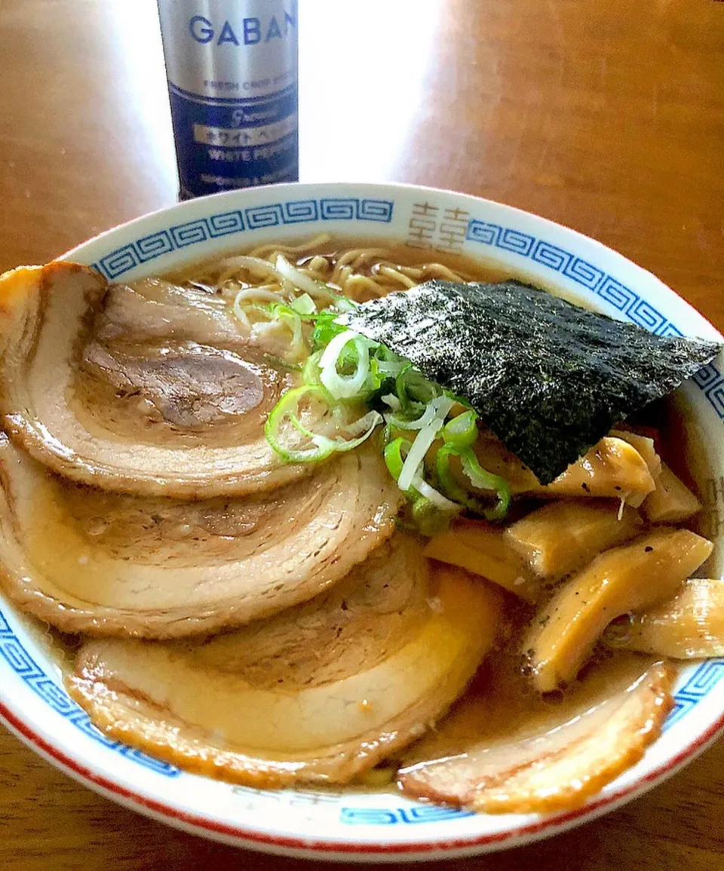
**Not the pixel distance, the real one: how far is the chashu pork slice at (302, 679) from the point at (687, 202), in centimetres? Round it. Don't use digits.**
twenty-nine centimetres

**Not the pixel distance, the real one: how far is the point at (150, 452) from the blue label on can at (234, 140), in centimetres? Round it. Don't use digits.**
fourteen centimetres

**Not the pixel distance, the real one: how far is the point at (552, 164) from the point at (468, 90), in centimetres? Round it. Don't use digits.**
seven centimetres

